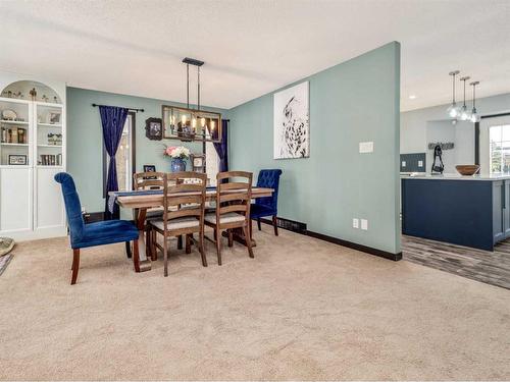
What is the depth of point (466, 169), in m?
3.87
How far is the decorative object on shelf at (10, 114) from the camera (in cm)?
416.4
